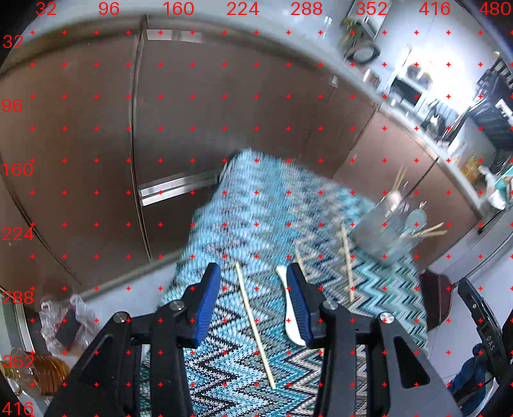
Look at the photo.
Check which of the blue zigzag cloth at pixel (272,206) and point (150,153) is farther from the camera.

The blue zigzag cloth at pixel (272,206) is farther.

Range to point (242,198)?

I'd say 15.0 in.

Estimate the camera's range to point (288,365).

Roughly 8.1 in from the viewpoint.

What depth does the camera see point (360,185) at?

Approximately 43.4 in.

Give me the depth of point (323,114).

Depth: 22.7 in.

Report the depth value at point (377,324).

2.4 in from the camera.

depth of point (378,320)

About 2.4 in from the camera.

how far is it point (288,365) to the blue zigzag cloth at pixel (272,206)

Best guess: 11.5 in.

